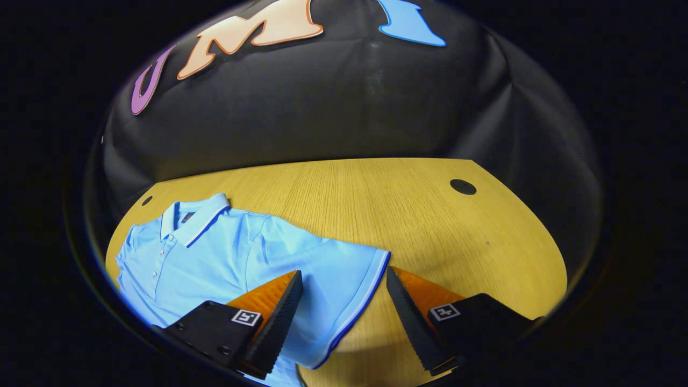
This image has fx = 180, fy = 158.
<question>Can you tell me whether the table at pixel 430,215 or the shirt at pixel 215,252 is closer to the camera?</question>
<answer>the shirt</answer>
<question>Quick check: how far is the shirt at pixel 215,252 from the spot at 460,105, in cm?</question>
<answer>about 59cm</answer>
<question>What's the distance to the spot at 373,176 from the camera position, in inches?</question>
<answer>about 12in</answer>
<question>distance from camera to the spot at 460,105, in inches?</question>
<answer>about 12in</answer>
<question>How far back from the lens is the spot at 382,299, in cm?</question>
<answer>about 12cm</answer>
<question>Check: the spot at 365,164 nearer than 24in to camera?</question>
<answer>yes</answer>
